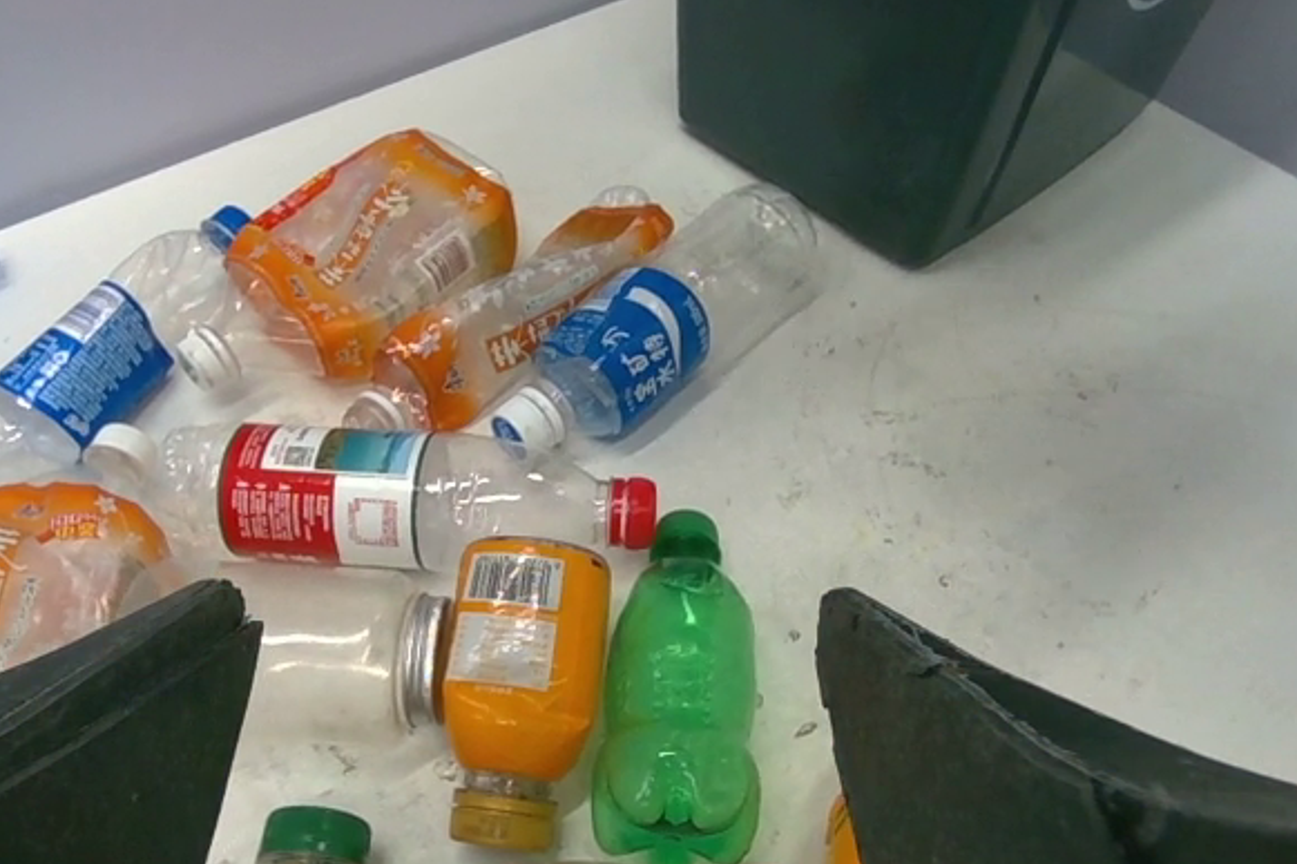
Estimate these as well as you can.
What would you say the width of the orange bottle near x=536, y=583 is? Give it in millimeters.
57 mm
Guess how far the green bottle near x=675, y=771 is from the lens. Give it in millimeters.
334 mm
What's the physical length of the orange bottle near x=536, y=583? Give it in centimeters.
11.4 cm
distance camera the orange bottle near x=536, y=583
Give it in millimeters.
369 mm
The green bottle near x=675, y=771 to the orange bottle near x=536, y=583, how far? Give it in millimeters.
86 mm
